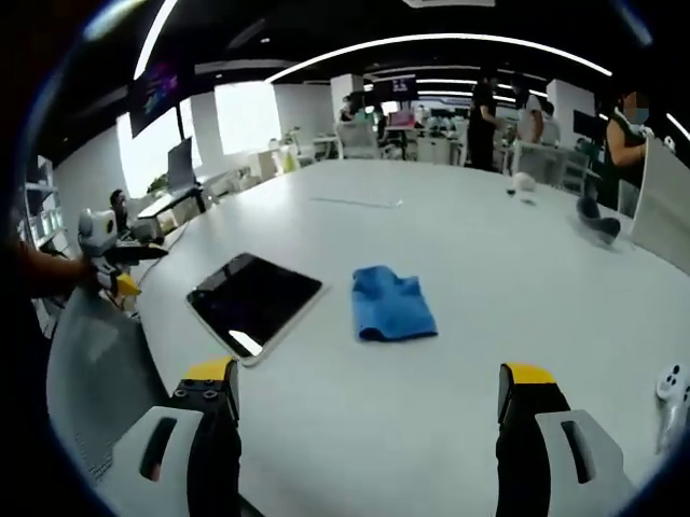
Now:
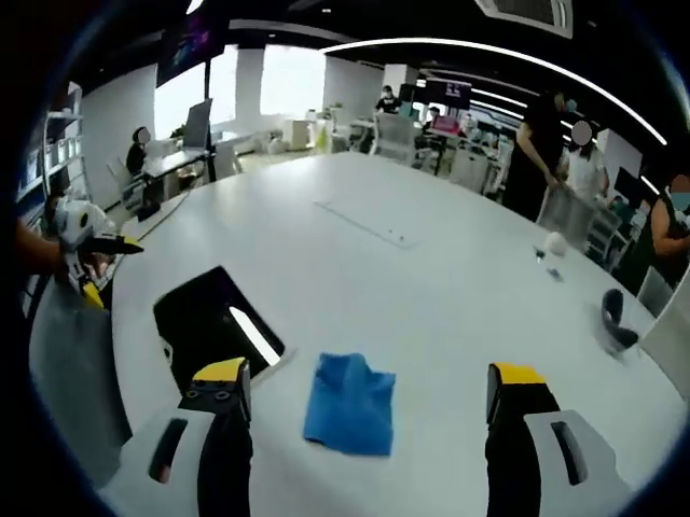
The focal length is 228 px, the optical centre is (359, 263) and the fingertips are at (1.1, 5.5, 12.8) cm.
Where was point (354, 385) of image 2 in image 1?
[387, 287]
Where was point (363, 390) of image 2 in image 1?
[395, 290]
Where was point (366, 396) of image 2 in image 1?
[399, 294]
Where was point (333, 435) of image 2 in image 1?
[383, 324]
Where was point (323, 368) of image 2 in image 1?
[359, 282]
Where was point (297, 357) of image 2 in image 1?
[332, 289]
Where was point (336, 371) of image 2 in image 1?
[370, 281]
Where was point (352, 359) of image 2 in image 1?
[379, 270]
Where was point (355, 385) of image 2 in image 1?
[388, 287]
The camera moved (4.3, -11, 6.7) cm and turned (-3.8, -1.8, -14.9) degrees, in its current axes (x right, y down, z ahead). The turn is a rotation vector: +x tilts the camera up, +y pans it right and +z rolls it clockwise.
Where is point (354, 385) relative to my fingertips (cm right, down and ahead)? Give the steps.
Match in image 1: (387, 287)
Lens distortion: too large to triangulate
Depth ~ 21.5 cm
Right of the camera ~ -0.5 cm
Down from the camera ~ 12.8 cm
From the fingertips = (right, down, depth) - fingertips = (-0.5, 12.8, 21.5) - (1.1, 5.5, 12.8) = (-1.6, 7.3, 8.7) cm
Between the fingers? no
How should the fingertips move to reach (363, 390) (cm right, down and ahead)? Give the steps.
Match in image 1: (395, 290)
Lens distortion: too large to triangulate
Depth ~ 21.6 cm
Right of the camera ~ 0.4 cm
Down from the camera ~ 13.5 cm
From the fingertips = (right, down, depth) - fingertips = (0.4, 13.5, 21.6) - (1.1, 5.5, 12.8) = (-0.7, 8.0, 8.8) cm
Between the fingers? no
